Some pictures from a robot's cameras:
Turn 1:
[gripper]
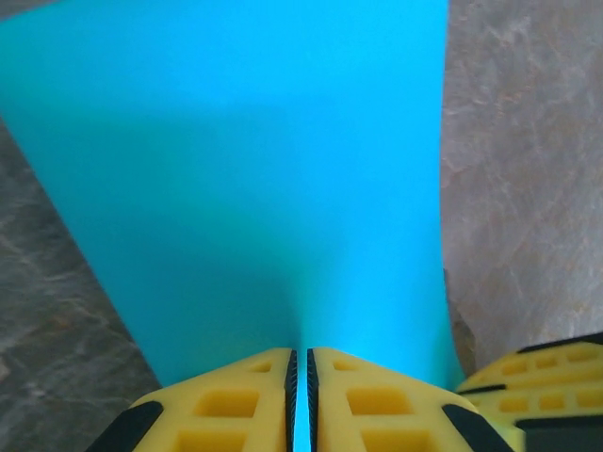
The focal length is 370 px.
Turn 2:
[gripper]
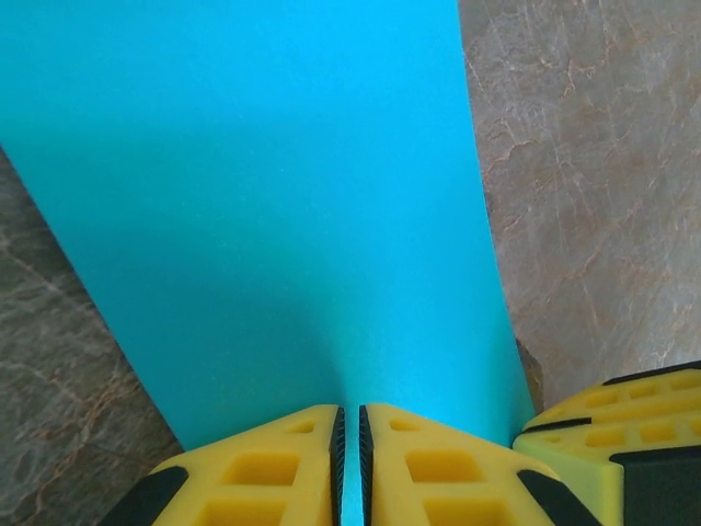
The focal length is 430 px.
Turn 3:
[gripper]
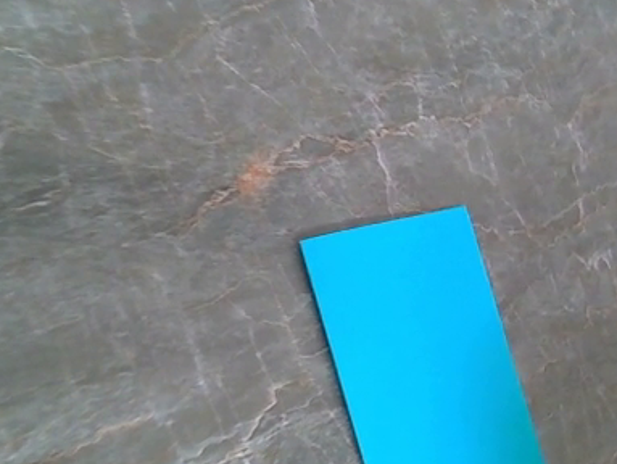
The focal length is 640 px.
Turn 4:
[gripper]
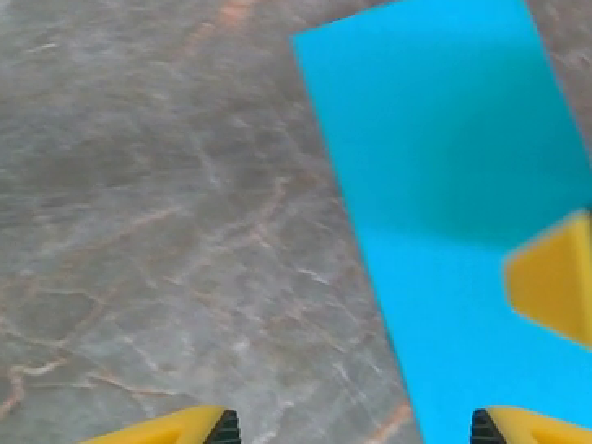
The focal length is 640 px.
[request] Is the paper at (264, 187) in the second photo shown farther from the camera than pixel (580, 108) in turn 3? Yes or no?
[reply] No.
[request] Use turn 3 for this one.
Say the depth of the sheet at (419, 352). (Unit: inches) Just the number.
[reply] 9.5
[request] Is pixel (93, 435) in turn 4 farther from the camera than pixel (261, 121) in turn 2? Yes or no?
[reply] Yes.
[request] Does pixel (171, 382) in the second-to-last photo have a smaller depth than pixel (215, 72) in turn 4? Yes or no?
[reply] Yes.
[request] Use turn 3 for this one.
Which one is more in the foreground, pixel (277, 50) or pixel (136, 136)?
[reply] pixel (136, 136)
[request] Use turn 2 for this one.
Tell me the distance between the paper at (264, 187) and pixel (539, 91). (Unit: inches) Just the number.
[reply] 4.2
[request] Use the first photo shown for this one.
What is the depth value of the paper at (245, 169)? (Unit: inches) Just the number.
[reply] 3.3
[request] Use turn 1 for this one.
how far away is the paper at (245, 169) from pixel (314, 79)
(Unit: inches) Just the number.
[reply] 1.2
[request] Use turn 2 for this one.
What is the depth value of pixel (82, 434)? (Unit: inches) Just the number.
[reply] 2.6
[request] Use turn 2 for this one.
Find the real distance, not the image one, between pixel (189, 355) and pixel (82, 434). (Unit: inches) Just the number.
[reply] 0.8
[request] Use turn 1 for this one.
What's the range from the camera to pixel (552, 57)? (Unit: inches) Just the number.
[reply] 7.3
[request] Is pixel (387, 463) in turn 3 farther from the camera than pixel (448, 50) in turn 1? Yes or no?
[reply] Yes.
